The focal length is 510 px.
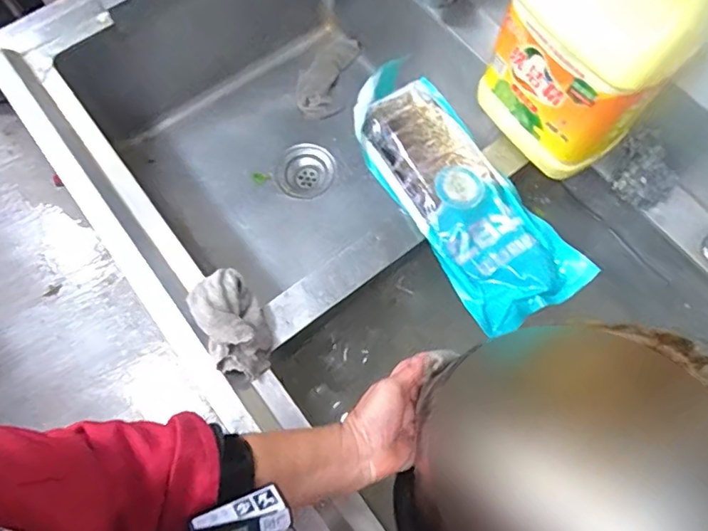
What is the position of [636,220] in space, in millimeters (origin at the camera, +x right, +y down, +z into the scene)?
(409, -65, 745)

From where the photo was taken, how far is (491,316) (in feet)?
2.050

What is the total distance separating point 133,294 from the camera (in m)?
1.473

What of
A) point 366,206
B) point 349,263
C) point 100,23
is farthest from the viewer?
point 366,206

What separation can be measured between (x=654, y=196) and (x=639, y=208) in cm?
2.3

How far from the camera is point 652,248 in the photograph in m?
0.741

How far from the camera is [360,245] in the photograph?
0.670 metres

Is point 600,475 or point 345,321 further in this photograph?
point 345,321

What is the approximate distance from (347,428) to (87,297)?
1260 millimetres

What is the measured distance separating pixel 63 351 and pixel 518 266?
129.5 centimetres

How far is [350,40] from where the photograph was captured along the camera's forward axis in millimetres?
1078

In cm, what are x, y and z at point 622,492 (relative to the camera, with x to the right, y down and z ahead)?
(18.6, 15.7, 35.6)

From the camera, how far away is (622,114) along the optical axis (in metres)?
0.588

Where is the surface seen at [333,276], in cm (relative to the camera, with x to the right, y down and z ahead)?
(-2.6, 1.4, 65.9)

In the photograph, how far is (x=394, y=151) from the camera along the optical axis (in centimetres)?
68.3

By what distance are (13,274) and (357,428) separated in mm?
1418

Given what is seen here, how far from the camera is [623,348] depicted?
0.447 meters

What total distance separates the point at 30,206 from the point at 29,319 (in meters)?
0.345

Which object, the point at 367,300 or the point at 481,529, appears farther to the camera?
the point at 367,300

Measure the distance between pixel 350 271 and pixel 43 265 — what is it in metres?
1.216

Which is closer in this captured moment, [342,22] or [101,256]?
[342,22]

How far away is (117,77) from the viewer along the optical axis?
88.4 centimetres

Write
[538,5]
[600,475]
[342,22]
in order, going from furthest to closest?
1. [342,22]
2. [538,5]
3. [600,475]
